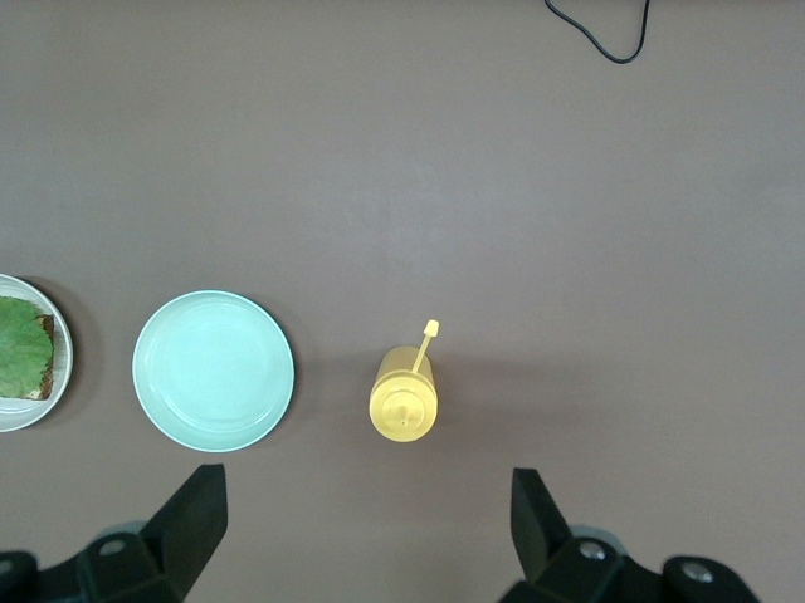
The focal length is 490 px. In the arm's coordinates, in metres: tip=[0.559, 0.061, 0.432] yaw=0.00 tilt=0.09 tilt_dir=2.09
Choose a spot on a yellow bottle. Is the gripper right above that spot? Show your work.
Yellow bottle: at (404, 405)
Going straight down, the gripper lands at: (408, 337)
Gap right in the picture ≈ 0.000 m
Gap up in the picture ≈ -0.041 m
Picture right, in the arm's axes = (cos(yaw), sin(yaw)) = (cos(0.00), sin(0.00)) = (1.000, 0.000)
Picture up, in the arm's axes = (-sin(yaw), cos(yaw)) = (0.000, 1.000)
Move = gap right · picture right + gap up · picture up = 0.000 · (1.000, 0.000) + (-0.041) · (0.000, 1.000) = (0.000, -0.041) m
Goal = tip + move = (0.559, 0.061) + (0.000, -0.041) = (0.559, 0.020) m
Distance to move = √(0.000² + (-0.041)²) = 0.041 m
Lined up (within 0.02 m)? 0.041 ≥ 0.02, so no
